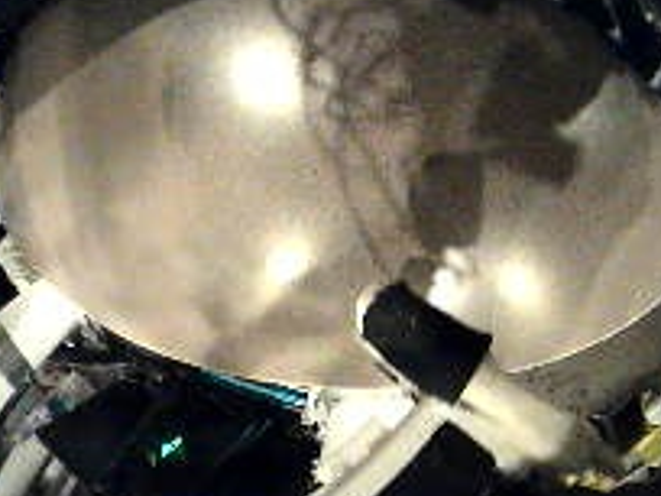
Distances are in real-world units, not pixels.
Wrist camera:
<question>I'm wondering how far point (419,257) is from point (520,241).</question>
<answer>The distance is about 3.4 centimeters.</answer>
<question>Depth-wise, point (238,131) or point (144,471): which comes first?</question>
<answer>Point (238,131), I think.</answer>
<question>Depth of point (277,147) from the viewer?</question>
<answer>It's about 7.0 centimeters away.</answer>
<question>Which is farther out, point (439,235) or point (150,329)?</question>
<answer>Point (150,329) is more distant.</answer>
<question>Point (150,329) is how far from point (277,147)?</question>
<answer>Best guess: 13.9 centimeters.</answer>
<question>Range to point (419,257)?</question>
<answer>7.8 centimeters, roughly.</answer>
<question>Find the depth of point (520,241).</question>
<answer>It's roughly 6.8 centimeters from the lens.</answer>
